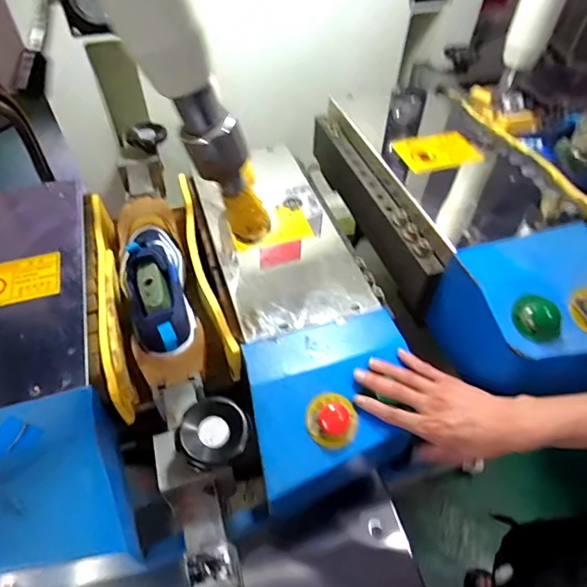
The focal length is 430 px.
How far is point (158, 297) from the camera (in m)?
0.585
